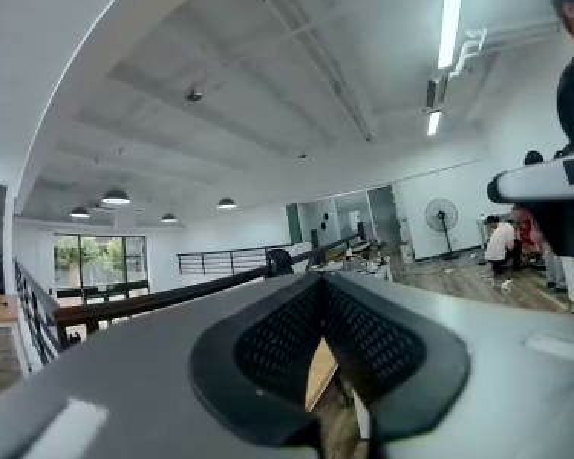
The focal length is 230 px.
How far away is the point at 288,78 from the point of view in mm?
3104

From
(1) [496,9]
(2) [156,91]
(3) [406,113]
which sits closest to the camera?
(1) [496,9]

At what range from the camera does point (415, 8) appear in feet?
5.200

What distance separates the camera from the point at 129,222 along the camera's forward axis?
675.3 centimetres

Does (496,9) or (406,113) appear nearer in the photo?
(496,9)

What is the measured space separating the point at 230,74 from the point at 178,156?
3.297 metres

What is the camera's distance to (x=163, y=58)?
7.998 feet

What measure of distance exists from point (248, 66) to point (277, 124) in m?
1.948

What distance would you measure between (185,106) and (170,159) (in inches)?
96.81

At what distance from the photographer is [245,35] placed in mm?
2182

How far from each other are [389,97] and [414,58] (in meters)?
1.088

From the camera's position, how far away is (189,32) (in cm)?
202.2

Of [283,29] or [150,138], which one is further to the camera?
[150,138]

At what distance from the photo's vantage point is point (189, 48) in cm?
216.2

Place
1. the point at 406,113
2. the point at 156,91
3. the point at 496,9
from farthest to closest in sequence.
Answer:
the point at 406,113, the point at 156,91, the point at 496,9

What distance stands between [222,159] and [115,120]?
3082 mm

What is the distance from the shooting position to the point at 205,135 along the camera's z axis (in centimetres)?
484.1

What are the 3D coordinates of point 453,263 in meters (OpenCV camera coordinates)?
(3.464, 0.923, 4.257)

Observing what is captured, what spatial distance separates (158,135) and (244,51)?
309.8 cm

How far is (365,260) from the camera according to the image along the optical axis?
2435 mm

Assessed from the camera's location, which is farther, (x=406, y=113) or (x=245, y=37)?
(x=406, y=113)

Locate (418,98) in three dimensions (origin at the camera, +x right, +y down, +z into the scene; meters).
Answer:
(2.641, -2.548, 3.620)

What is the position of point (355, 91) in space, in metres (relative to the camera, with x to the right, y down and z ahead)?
(1.130, -2.310, 3.272)
